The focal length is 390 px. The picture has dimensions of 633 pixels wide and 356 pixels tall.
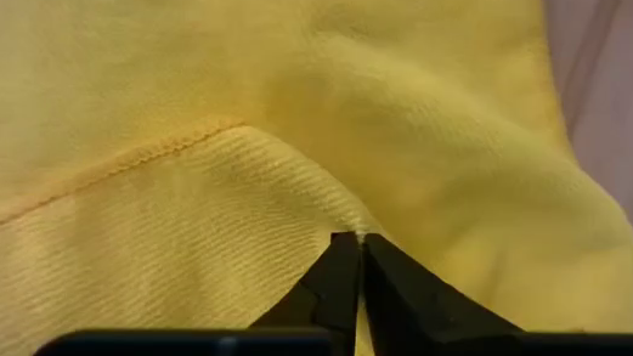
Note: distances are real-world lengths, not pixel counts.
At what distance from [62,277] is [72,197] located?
2.2 cm

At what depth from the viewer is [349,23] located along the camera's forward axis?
12.1cm

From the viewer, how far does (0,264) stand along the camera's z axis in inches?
4.15

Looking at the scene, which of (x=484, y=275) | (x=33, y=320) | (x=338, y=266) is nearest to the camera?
(x=338, y=266)

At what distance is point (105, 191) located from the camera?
112mm

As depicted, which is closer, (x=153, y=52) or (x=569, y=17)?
(x=153, y=52)

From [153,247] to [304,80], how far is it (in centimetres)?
6.5

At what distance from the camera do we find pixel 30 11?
0.355ft

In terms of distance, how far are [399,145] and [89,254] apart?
9.4 centimetres

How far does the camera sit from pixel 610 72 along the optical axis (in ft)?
0.481

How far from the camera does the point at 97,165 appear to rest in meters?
0.112

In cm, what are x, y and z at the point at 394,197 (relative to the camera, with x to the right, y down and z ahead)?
(2.5, 0.6, 12.6)

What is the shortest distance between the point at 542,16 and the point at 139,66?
13.5 cm

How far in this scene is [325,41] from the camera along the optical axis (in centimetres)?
11.9

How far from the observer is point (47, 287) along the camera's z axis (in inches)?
4.21

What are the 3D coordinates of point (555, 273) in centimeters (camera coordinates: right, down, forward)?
(8.3, 3.3, 13.2)

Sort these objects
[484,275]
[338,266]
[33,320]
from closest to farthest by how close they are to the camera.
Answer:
1. [338,266]
2. [33,320]
3. [484,275]

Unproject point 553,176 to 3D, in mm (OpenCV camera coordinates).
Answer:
(77, 0, 124)

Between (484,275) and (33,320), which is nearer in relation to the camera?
(33,320)

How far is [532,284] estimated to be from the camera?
0.432ft

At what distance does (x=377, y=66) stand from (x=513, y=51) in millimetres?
54

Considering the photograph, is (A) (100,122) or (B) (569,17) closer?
(A) (100,122)

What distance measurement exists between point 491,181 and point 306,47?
72 mm
